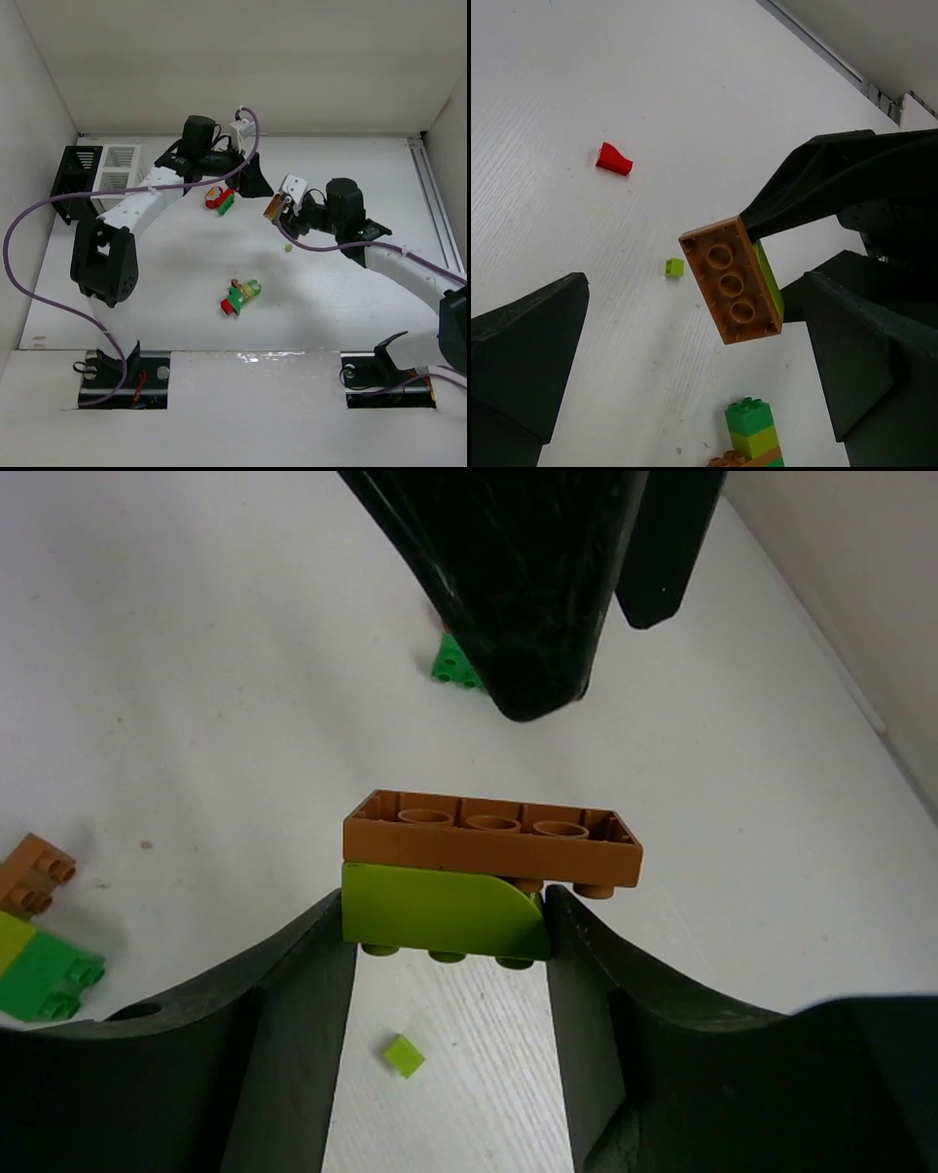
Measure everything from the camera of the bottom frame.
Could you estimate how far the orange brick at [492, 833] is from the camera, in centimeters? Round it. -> about 12 cm
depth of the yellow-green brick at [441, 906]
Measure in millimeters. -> about 127 mm
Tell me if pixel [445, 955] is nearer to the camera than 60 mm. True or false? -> false
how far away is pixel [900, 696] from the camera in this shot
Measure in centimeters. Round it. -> about 45 cm
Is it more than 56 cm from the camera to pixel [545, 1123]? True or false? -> false
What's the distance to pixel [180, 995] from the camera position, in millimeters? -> about 83 mm
